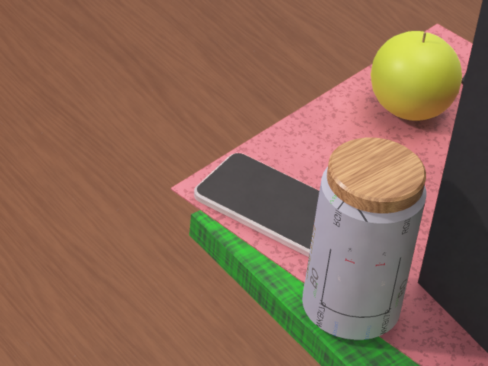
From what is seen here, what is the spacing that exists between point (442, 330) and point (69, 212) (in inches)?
46.75

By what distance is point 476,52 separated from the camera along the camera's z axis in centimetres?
110.6

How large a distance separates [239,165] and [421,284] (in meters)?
0.197

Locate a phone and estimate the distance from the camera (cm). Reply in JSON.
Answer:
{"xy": [262, 200], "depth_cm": 131.3}

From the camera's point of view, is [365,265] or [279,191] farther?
[279,191]

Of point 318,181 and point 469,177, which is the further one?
point 318,181

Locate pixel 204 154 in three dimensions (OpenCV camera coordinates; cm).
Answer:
(-6.3, -4.6, 246.5)

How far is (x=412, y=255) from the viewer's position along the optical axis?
1.174 metres

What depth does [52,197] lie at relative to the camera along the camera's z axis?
2.356 meters

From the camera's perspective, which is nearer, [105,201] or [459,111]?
[459,111]

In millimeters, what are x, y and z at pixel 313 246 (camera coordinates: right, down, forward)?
(53, 49, 1182)

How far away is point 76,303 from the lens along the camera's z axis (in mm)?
2190

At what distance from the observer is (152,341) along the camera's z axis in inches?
84.56

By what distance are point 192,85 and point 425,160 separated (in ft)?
4.088

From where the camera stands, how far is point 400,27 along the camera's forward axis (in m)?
2.783

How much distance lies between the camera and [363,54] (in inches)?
106.71

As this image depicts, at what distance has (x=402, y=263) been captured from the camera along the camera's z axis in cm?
116.2

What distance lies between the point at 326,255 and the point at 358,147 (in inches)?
3.37
